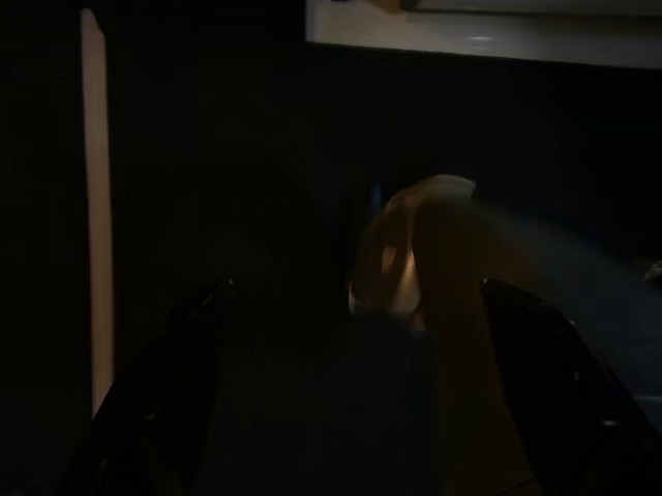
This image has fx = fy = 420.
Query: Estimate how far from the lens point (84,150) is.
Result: It's about 61.1 cm away.
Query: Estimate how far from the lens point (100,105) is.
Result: It's about 60.7 cm away.
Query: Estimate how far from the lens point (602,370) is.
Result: It's about 7.2 cm away.
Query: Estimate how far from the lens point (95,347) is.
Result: It's about 61.6 cm away.
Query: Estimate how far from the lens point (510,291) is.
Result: It's about 10.0 cm away.
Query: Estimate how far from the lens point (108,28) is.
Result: It's about 60.1 cm away.
